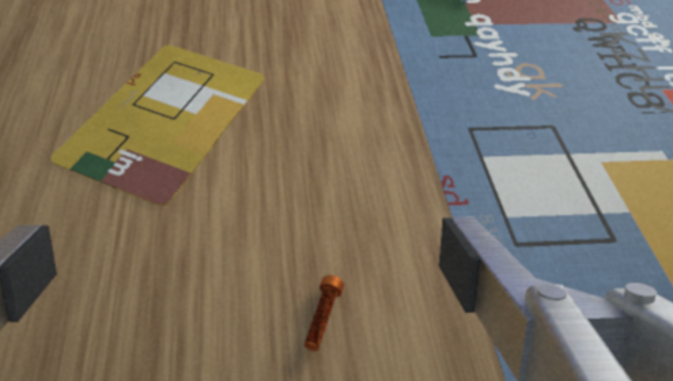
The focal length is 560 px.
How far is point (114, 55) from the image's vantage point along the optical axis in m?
0.259

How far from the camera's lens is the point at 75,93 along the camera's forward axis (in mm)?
240

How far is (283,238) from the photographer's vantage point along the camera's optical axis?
201mm

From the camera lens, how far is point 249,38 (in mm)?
276

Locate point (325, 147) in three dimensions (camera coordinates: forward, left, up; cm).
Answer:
(23.2, 0.5, 1.8)

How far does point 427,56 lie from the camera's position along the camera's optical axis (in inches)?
10.95

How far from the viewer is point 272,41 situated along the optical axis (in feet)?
0.907

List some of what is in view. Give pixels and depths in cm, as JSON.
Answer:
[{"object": "card", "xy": [159, 124], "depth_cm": 23.1}, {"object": "bolt", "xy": [324, 310], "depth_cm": 17.7}]

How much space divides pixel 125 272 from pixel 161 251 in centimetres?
1.4

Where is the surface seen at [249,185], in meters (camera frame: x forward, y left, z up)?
(0.215, 0.034, 0.002)

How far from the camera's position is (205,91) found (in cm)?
24.7

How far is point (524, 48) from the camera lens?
0.289 m
